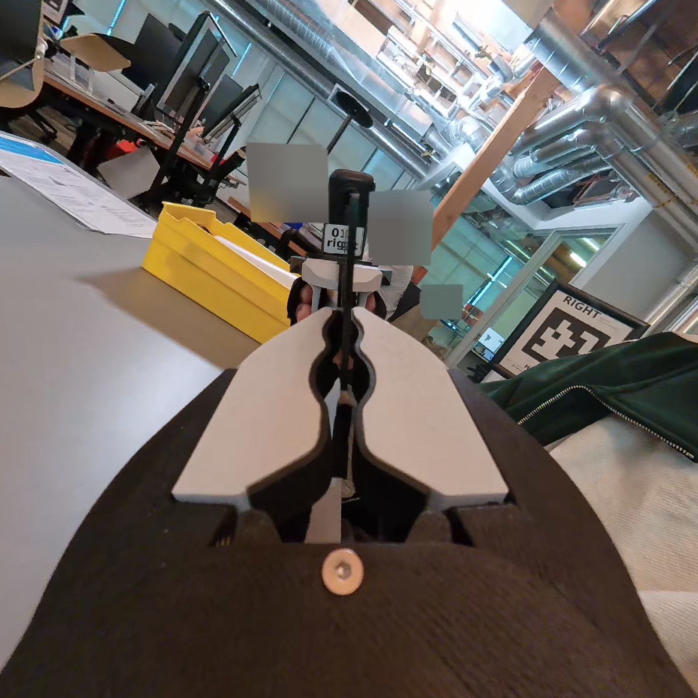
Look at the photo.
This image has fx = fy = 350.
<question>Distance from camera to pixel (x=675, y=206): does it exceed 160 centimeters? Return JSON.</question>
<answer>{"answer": true}</answer>
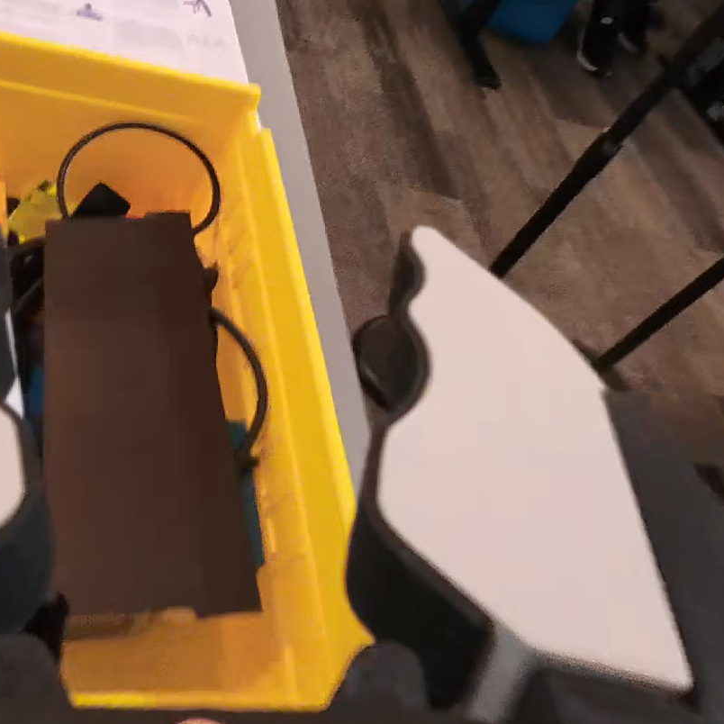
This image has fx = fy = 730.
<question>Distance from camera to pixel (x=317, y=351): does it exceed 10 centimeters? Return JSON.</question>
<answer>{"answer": true}</answer>
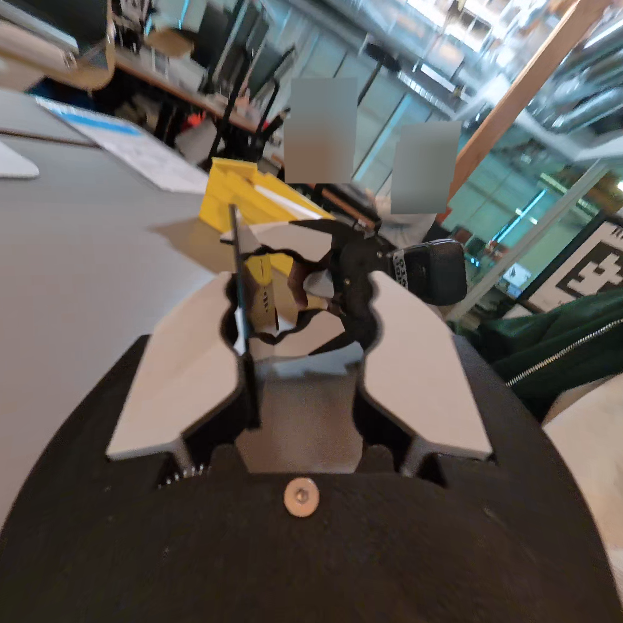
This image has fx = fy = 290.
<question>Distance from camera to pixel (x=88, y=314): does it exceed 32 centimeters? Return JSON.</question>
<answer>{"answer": false}</answer>
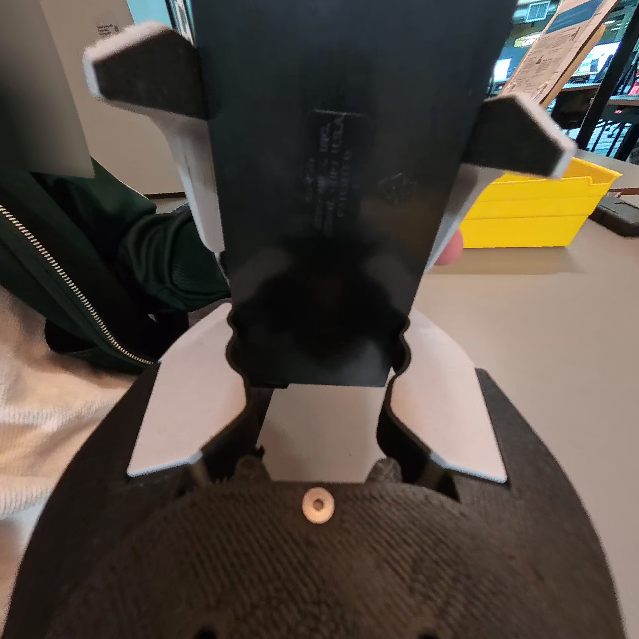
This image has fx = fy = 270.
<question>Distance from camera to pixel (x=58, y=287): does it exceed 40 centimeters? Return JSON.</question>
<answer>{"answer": false}</answer>
